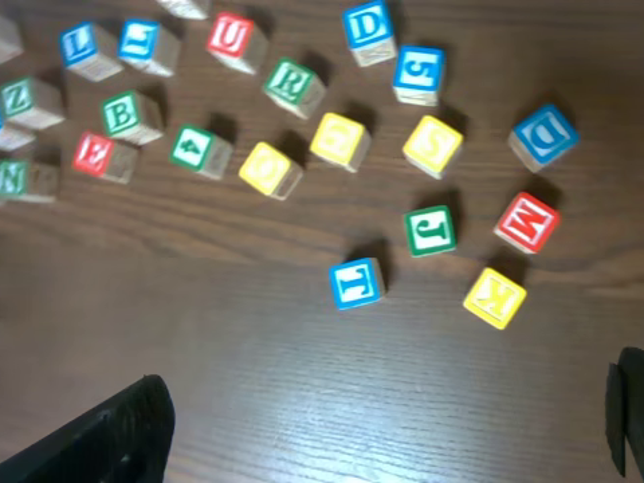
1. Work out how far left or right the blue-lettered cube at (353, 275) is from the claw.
18 mm left
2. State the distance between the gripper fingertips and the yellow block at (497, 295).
approx. 202 mm
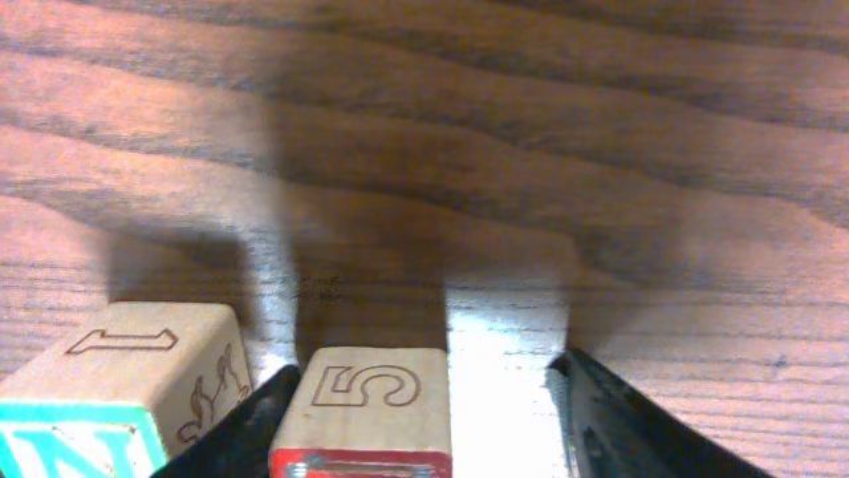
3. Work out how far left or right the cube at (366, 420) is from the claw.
9 mm left
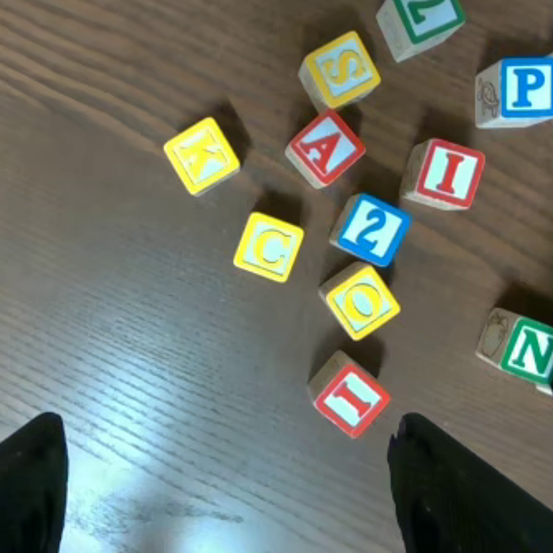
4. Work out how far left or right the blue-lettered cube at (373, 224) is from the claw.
77 mm right
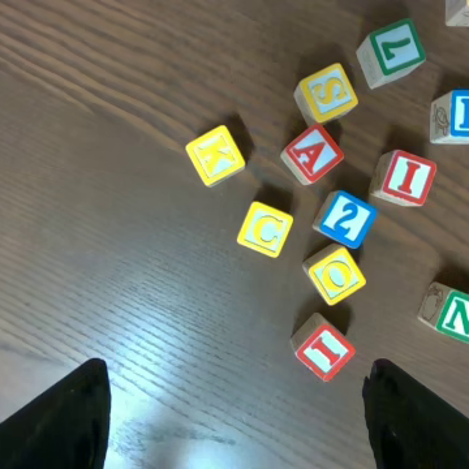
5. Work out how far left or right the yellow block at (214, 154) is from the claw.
12 mm left
